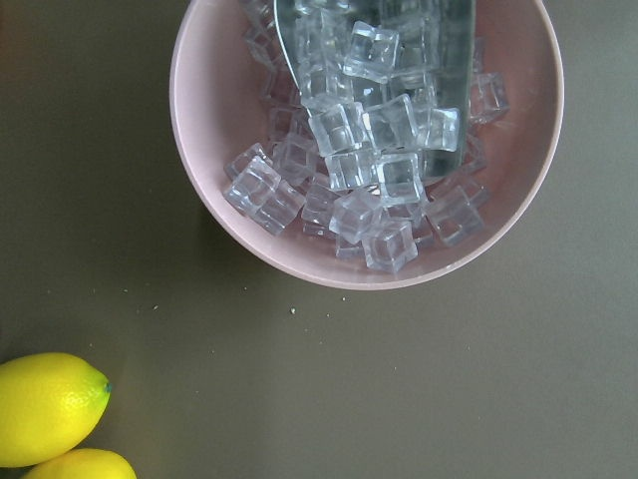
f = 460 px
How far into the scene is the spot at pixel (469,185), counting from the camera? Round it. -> 0.27 meters
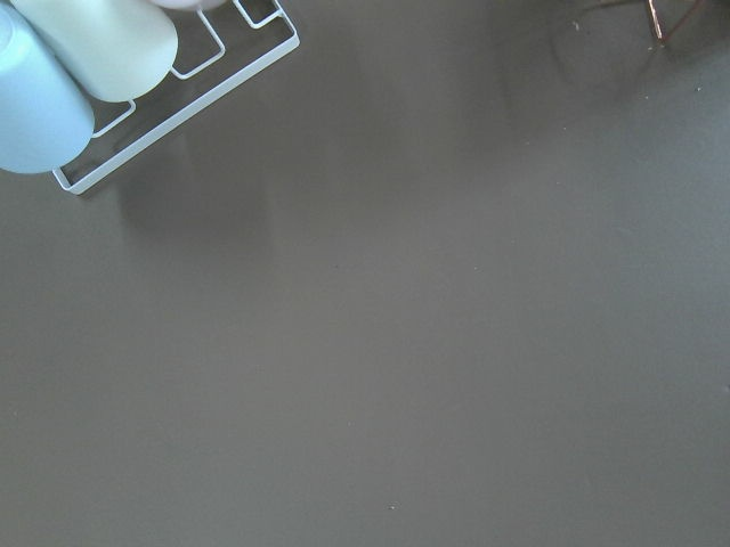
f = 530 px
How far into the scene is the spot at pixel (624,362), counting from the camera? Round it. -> 0.40 meters
